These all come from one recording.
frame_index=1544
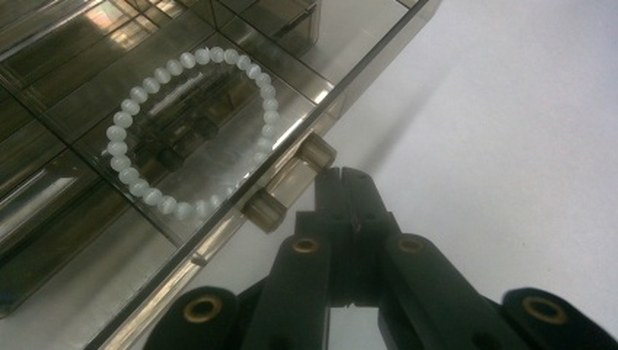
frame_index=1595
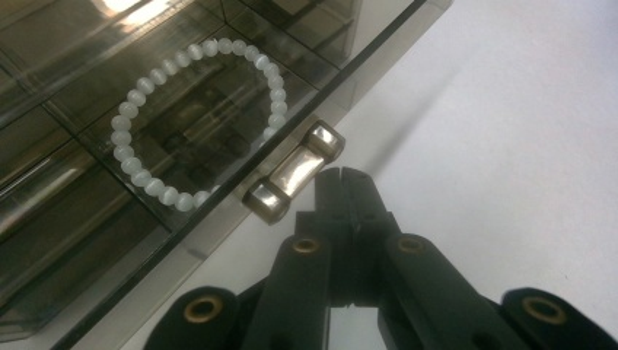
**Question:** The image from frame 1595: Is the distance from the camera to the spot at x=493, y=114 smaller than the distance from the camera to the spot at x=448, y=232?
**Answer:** no

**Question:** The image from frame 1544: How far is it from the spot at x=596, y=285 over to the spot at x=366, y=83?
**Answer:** That's roughly 0.18 m.

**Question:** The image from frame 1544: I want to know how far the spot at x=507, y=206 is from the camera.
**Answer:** It's roughly 0.19 m from the lens.

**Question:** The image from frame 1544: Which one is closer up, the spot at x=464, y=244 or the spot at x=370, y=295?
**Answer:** Pretty sure it's the spot at x=370, y=295.

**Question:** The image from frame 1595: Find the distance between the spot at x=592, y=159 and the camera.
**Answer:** 0.20 m.

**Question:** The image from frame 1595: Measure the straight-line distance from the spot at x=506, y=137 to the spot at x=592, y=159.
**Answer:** About 0.06 m apart.

